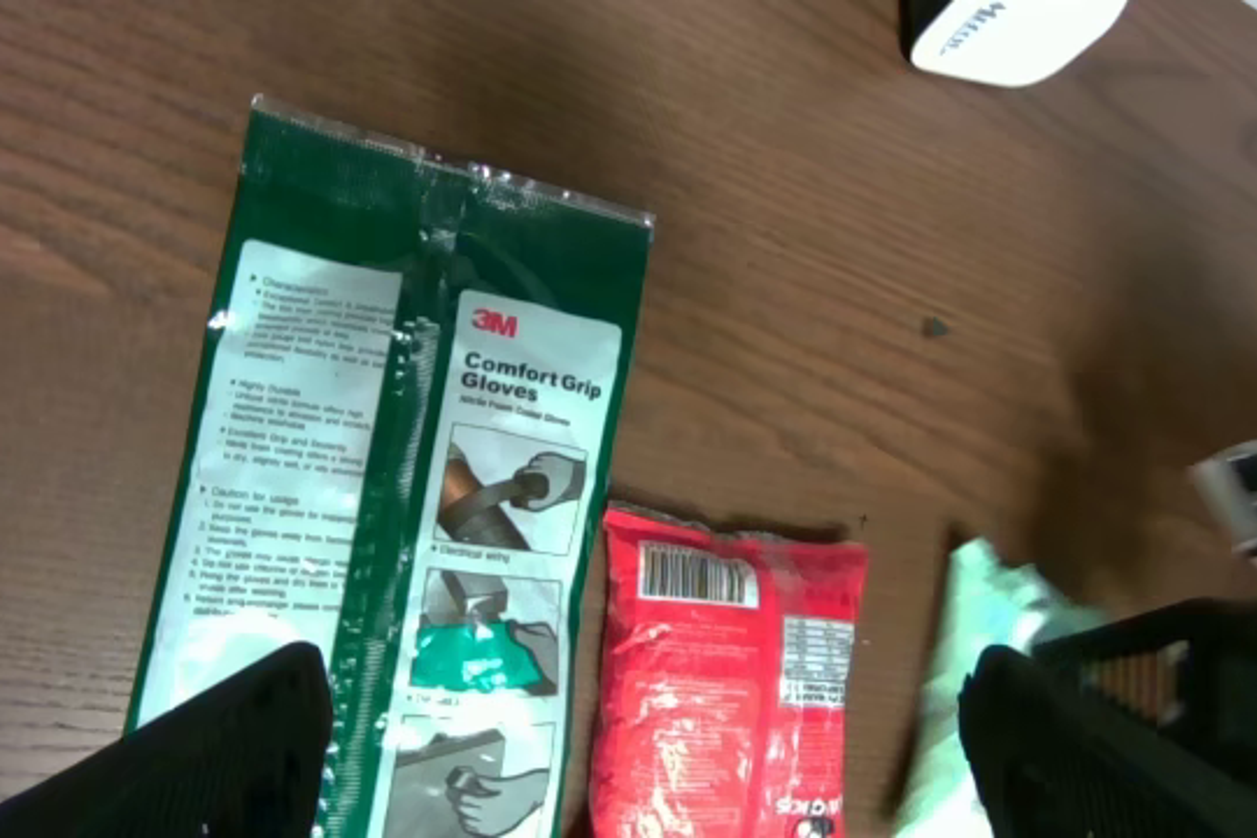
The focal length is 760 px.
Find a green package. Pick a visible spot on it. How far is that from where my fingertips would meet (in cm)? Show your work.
Where the fingertips would meet: at (634, 689), depth ≈ 9.5 cm
Green package: at (427, 306), depth ≈ 25.3 cm
Ahead = object depth − fingertip depth = 25.3 − 9.5 = 15.8 cm
Right of the fingertips ≈ -7.1 cm
Down from the fingertips ≈ -7.2 cm
Straight-line distance = √(ahead² + right² + down²) = √(15.8² + (-7.1)² + (-7.2)²) = 18.8 cm
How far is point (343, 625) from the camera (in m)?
0.236
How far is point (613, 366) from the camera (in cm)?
27.9
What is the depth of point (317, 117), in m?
0.250
